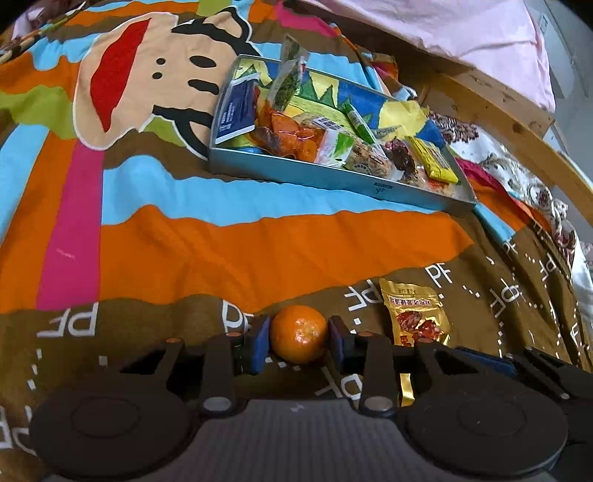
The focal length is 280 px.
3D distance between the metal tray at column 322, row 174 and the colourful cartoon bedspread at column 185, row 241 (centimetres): 15.7
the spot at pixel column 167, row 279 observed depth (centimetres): 14.2
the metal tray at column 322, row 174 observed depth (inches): 10.4
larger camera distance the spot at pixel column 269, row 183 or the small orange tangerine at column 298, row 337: spot at pixel column 269, row 183
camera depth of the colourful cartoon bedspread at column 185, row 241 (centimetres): 16.5
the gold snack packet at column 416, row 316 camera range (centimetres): 18.4
